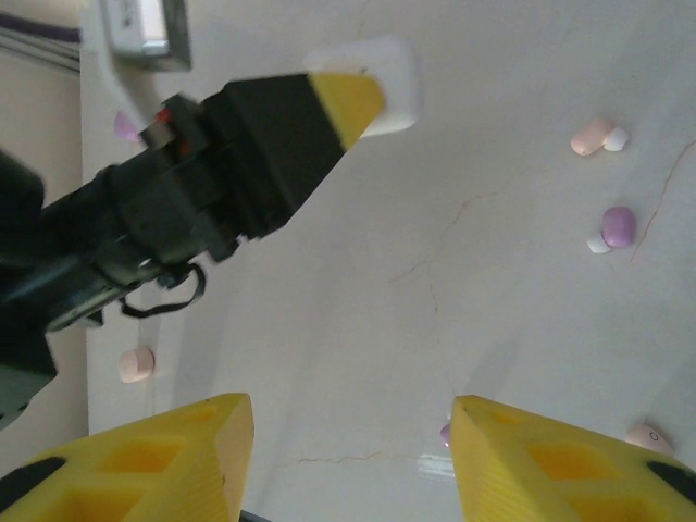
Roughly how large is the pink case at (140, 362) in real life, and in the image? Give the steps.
Physical size ≈ 5.2 cm
Opposite edges: (118, 370), (156, 358)
Size in pixels = √((156 − 118)² + (370 − 358)²) = 40 px
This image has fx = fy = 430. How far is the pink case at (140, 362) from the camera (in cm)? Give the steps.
Distance from the camera = focal length × physical size / size in pixels = 430 × 5.2 / 40 = 55.9 cm
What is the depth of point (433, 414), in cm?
30.2
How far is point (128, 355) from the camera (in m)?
0.561
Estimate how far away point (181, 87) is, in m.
0.535
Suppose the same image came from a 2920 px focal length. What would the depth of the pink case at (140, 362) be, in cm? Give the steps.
Distance from the camera = focal length × physical size / size in pixels = 2920 × 5.2 / 40 = 379.6 cm
